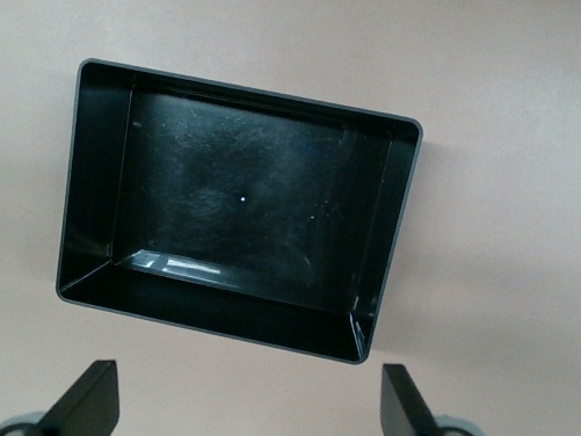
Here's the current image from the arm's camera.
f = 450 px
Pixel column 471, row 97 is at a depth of 48.7 centimetres.
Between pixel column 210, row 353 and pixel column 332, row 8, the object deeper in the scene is pixel column 210, row 353.
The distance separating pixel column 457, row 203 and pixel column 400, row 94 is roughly 13.8 centimetres.
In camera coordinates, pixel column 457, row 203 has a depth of 50.7 centimetres.
